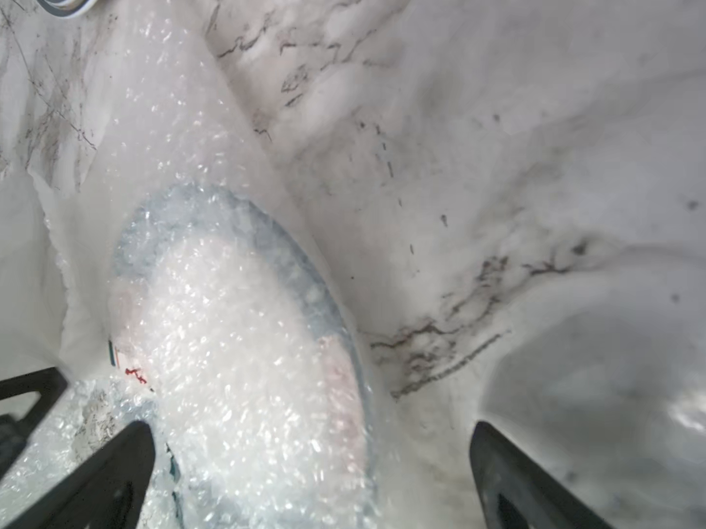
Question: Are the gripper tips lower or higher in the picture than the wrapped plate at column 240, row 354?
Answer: Lower

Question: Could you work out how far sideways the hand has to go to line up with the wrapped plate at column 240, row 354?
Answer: 3.3 centimeters left

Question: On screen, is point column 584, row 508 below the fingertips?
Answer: Yes

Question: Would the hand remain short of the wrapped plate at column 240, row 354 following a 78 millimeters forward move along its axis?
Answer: No

